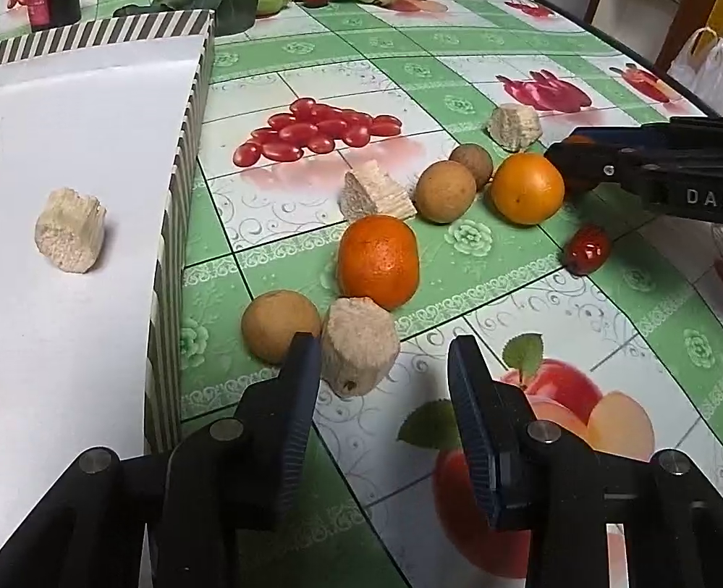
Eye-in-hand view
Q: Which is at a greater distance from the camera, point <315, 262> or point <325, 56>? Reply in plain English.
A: Point <325, 56>, I'd say.
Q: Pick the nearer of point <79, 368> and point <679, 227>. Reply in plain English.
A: I'd say point <79, 368>.
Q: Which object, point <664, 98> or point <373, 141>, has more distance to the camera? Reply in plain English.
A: Point <664, 98>, it's more distant.
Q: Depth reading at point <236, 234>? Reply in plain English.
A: 17.6 centimeters.
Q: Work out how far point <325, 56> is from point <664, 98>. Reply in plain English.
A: Close to 34.8 centimeters.
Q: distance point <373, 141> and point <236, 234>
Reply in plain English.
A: They're about 9.4 centimeters apart.
